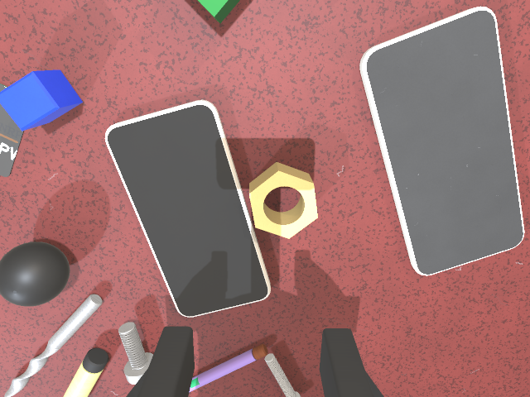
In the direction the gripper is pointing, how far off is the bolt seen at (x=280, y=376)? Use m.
0.128 metres
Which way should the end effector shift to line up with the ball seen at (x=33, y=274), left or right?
left
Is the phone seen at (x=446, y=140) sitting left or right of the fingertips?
right
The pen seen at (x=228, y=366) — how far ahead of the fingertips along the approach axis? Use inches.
5.0 inches
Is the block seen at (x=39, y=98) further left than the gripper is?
yes
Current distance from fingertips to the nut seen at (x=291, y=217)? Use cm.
12.4 centimetres
